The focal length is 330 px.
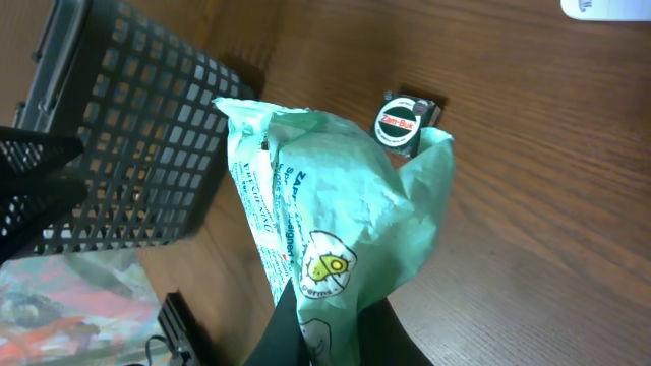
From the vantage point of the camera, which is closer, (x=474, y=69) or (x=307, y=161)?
(x=307, y=161)

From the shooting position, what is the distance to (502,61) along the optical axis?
32.5 cm

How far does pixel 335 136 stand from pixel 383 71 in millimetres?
371

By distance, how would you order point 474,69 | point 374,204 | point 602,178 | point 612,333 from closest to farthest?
point 374,204 → point 612,333 → point 602,178 → point 474,69

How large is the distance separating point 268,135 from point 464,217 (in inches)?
11.31

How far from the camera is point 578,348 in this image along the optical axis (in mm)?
248

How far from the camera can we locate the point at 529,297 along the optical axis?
274mm

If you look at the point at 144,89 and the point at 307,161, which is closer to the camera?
the point at 307,161

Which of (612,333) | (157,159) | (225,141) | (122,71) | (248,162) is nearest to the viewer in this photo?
(248,162)

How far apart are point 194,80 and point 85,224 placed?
0.263 meters

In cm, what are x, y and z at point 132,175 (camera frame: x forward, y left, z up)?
(48.8, 28.2, 0.9)

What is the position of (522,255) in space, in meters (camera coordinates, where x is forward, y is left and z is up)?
(0.284, -0.173, -0.064)

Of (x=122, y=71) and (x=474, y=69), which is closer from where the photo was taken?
(x=474, y=69)

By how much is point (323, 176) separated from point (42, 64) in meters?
0.652

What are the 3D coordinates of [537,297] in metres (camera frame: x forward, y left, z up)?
(0.270, -0.178, -0.096)

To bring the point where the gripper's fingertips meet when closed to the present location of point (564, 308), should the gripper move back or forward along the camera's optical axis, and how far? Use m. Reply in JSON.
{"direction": "forward", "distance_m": 0.164}

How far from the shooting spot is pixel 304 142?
77mm

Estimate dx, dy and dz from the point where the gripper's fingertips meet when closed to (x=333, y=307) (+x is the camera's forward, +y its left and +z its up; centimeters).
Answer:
(-2.9, -0.2, 1.0)

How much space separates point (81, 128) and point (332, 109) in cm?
32.9

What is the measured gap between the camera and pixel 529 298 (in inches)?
10.78

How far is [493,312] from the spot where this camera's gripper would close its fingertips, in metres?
0.259

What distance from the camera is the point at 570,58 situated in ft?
0.947

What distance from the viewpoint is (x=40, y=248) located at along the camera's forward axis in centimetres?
45.1

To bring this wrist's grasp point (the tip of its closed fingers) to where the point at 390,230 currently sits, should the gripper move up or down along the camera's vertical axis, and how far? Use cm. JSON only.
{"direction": "up", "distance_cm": 2.5}

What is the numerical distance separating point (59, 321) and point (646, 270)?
120.5 centimetres

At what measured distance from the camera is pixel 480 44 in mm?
344

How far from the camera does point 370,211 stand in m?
0.068
